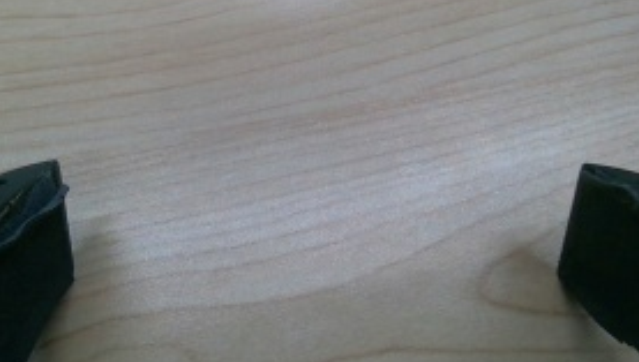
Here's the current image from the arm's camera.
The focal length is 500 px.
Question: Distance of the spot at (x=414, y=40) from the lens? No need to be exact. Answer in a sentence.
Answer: The distance between the lens and the spot at (x=414, y=40) is 12 centimetres.

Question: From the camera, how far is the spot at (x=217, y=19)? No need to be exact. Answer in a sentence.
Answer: The spot at (x=217, y=19) appears at a camera distance of 12 centimetres.

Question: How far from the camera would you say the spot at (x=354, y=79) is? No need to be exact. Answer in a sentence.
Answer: From the lens, the spot at (x=354, y=79) is about 12 centimetres away.

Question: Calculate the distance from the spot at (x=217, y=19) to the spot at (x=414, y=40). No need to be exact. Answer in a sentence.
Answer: Measured point to point, the spot at (x=217, y=19) and the spot at (x=414, y=40) are 5 centimetres apart.

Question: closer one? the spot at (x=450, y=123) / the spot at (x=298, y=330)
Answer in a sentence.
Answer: Between the spot at (x=450, y=123) and the spot at (x=298, y=330), the one more in the foreground is the spot at (x=298, y=330).

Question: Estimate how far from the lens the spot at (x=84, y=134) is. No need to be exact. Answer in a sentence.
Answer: In camera coordinates, the spot at (x=84, y=134) has a depth of 11 centimetres.

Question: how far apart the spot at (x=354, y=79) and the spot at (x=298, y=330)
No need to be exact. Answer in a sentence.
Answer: The segment joining the spot at (x=354, y=79) and the spot at (x=298, y=330) has a length of 6 centimetres.

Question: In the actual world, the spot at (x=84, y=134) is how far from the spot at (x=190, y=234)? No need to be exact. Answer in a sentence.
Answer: The direct distance between the spot at (x=84, y=134) and the spot at (x=190, y=234) works out to 3 centimetres.

